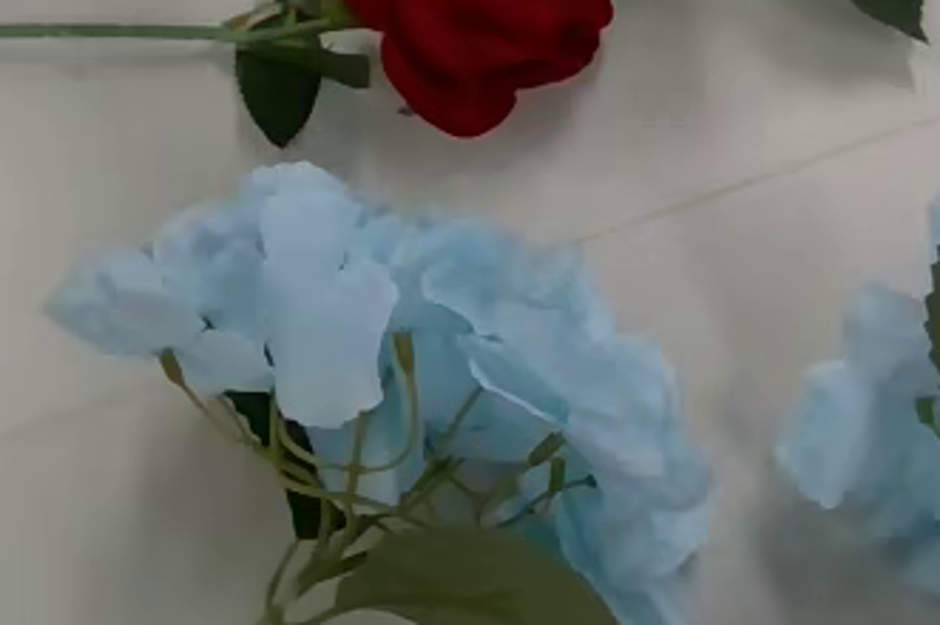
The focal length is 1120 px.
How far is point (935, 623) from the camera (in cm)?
27.8
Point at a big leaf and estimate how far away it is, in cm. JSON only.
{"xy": [543, 623], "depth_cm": 23.2}
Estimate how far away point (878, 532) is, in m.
0.28
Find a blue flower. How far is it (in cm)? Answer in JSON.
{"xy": [495, 359], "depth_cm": 24.0}
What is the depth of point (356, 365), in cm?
24.0
